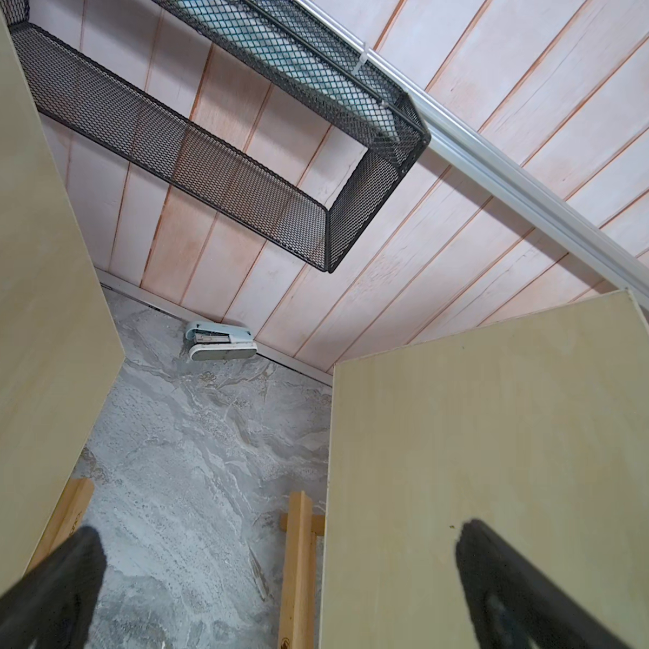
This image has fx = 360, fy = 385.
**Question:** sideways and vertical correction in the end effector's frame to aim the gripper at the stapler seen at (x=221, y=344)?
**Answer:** Left by 85 millimeters / down by 159 millimeters.

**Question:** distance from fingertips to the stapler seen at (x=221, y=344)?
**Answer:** Around 428 millimeters.

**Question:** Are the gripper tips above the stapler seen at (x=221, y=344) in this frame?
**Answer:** No.

